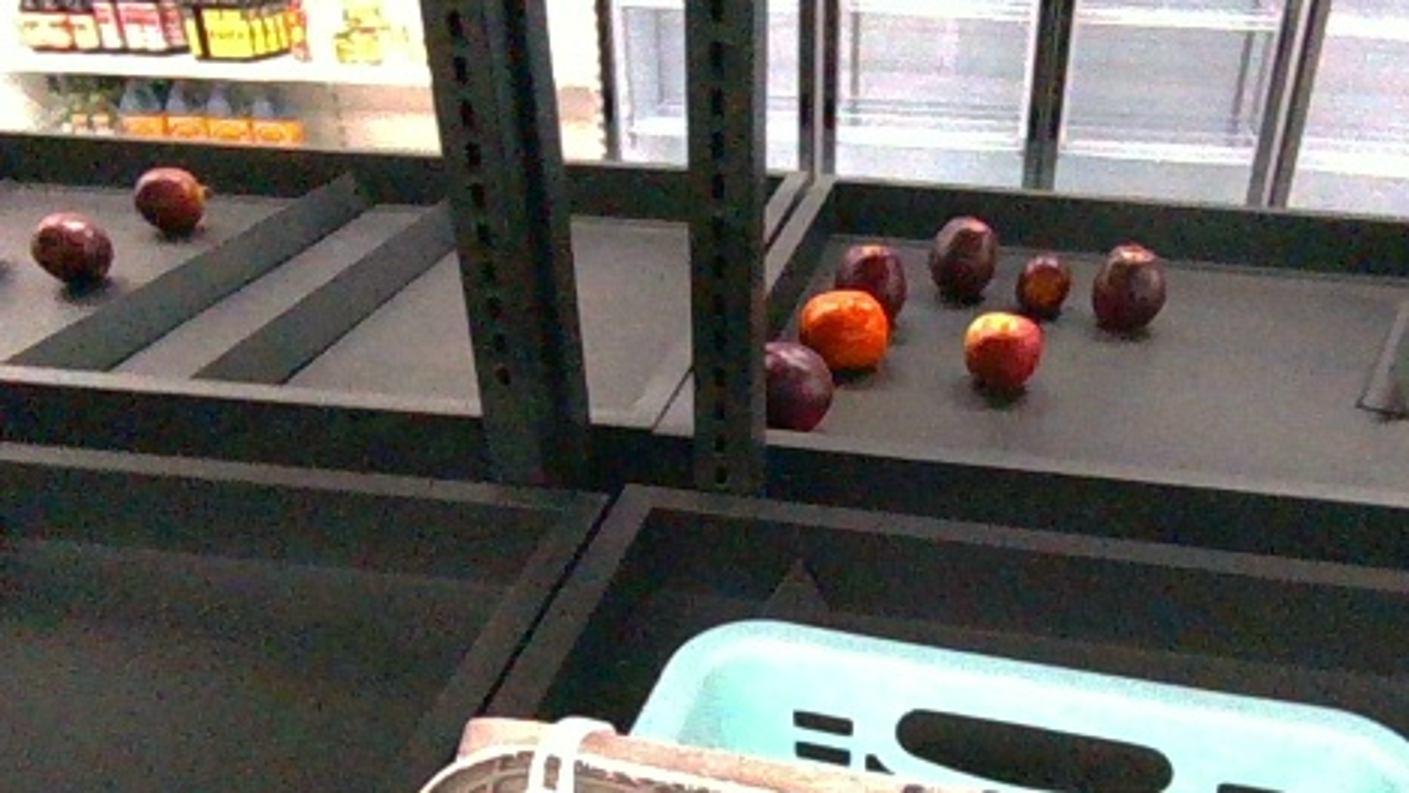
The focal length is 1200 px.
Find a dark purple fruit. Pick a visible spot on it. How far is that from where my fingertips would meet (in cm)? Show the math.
Where the fingertips would meet: at (960, 788), depth ≈ 10.2 cm
Dark purple fruit: at (965, 241), depth ≈ 139.7 cm
Forward = object depth - fingertip depth = 139.7 - 10.2 = 129.5 cm
Right of the fingertips ≈ 13.7 cm
Down from the fingertips ≈ -40.2 cm
Straight-line distance = √(forward² + right² + down²) = √(129.5² + 13.7² + (-40.2)²) = 136.3 cm
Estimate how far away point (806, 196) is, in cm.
148.5
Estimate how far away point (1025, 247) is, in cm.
157.5
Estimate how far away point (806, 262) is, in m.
1.391
